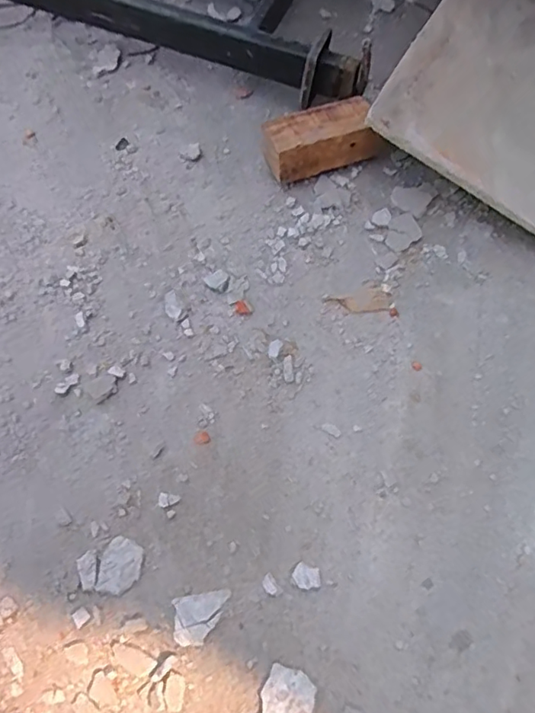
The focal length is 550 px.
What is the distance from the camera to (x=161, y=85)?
1.988 feet

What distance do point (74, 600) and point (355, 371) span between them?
276 millimetres

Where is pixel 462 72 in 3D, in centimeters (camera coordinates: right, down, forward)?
(17.3, -25.1, 49.0)

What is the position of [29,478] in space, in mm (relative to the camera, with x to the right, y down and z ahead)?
(-189, 97, 441)

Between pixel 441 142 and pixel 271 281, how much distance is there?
184mm

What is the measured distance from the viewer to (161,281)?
50.8cm

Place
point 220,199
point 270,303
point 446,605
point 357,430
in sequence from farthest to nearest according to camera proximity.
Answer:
point 220,199 > point 270,303 > point 357,430 > point 446,605

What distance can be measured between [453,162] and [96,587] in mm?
431

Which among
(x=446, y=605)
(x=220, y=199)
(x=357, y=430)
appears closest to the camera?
(x=446, y=605)

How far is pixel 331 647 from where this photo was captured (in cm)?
38.3

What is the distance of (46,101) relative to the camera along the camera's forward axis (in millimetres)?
608

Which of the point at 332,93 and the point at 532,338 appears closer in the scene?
the point at 532,338

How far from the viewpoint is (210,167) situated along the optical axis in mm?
562

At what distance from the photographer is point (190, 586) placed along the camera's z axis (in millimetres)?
401

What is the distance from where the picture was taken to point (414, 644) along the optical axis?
38.0 cm

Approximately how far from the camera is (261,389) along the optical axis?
0.462m

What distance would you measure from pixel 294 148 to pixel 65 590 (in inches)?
16.07

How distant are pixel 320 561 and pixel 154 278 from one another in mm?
285

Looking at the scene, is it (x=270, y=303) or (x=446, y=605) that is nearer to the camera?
(x=446, y=605)

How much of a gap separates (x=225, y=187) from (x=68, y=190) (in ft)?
0.513

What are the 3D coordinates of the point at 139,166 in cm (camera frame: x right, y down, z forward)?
(-12.9, -19.3, 56.2)

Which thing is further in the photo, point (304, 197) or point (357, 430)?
point (304, 197)

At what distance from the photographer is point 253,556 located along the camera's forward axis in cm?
40.8
